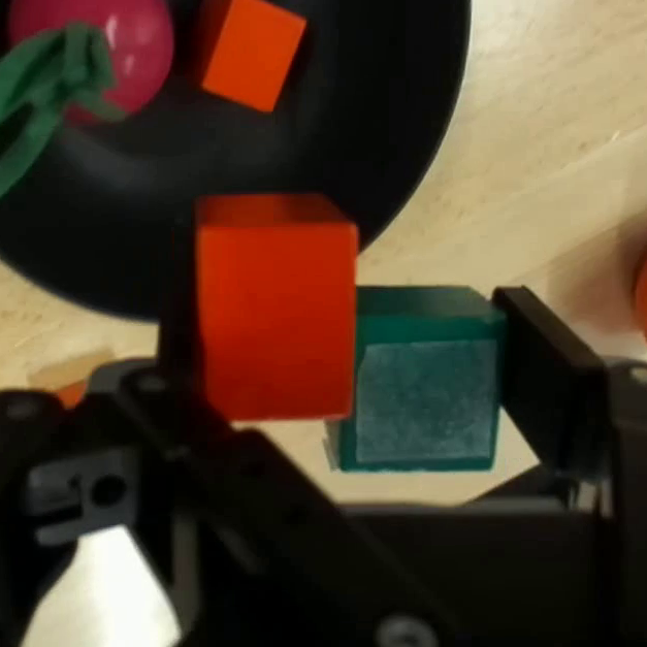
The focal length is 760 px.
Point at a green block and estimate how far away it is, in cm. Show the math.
Location: (423, 423)
Endpoints: (411, 469), (425, 287)
Apparent span = sqrt((425 - 411)^2 + (469 - 287)^2) = 183 px
Real span: about 3.8 cm
Distance from the camera = focal length * real span / apparent span = 760 * 3.8 / 183 = 15.8 cm
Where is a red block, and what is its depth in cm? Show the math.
Location: (277, 240)
Endpoints: (197, 306), (354, 306)
Apparent span = 354 - 197 = 157 px
Real span: about 2.7 cm
Distance from the camera = focal length * real span / apparent span = 760 * 2.7 / 157 = 13.1 cm
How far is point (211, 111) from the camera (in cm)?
28.6
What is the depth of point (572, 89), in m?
0.335
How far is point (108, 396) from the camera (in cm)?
11.9
